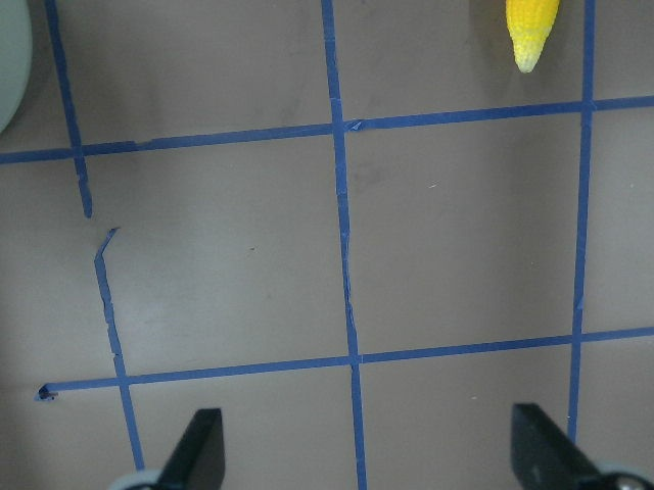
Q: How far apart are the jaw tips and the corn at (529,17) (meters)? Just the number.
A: 0.374
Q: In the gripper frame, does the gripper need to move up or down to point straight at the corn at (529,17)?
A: up
